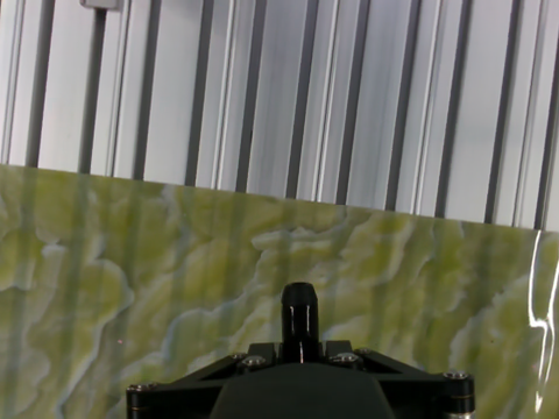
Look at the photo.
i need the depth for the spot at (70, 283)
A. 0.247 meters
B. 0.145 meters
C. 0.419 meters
C
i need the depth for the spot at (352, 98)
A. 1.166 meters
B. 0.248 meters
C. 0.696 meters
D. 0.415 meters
D
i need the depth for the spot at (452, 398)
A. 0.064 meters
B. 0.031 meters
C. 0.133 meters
C
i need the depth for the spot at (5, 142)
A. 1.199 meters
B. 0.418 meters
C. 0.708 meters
B
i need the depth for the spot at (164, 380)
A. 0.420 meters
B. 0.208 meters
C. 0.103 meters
A
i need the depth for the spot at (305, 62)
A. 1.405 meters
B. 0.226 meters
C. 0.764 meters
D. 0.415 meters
D
